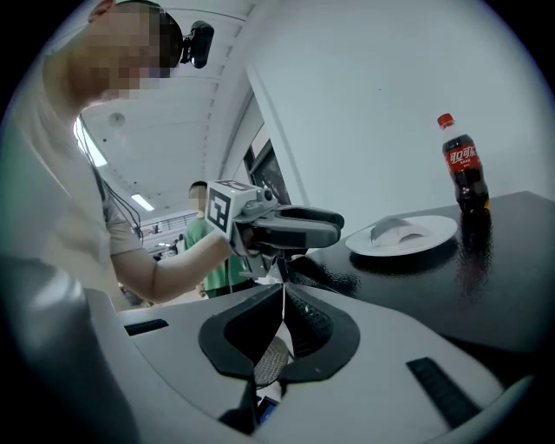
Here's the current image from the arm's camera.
Is the point at (192, 112) more than 300cm from where the picture was taken? Reply YES or NO.

NO.

Relative to the point at (246, 218), how far back does the point at (165, 183) sit? Report lengths in centimeters.

Around 209.9cm, I think.

In the actual world, the point at (239, 239) is how far from the point at (206, 153)? Report lengths in centimeters.

roughly 267.5cm

